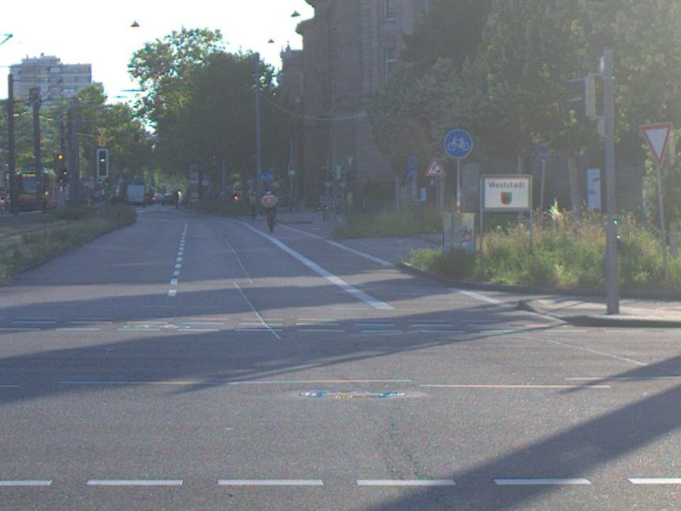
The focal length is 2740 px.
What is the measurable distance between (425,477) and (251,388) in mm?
6648

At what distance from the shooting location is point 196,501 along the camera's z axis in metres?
13.8

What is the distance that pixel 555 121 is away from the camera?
211 ft

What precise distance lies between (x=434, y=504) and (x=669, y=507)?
1.15m

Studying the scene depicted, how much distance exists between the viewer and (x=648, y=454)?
52.8 ft

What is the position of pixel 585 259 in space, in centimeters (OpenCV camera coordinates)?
(459, 6, 5142)

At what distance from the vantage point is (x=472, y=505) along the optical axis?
13596 mm

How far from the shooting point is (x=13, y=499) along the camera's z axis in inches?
542

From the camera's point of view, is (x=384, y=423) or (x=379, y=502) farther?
(x=384, y=423)

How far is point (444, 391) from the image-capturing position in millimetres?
20988

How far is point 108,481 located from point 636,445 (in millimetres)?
3680

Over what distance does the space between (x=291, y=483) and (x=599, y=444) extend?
2851 mm

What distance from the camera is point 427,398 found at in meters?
20.4

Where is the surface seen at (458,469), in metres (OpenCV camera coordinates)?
(0.66, 1.18, 15.27)

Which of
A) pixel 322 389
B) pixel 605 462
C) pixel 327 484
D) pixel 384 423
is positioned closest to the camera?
pixel 327 484

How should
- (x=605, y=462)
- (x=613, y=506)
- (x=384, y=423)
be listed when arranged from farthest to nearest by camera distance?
(x=384, y=423) → (x=605, y=462) → (x=613, y=506)

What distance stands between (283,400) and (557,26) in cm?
4414

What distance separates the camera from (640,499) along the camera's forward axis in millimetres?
13897

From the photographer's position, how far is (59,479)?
48.1ft

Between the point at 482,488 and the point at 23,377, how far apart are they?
9141 millimetres

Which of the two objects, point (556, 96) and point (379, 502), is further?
point (556, 96)

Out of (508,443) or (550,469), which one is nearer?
(550,469)

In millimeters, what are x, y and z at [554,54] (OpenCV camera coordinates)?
(4990, -4661, 63976)
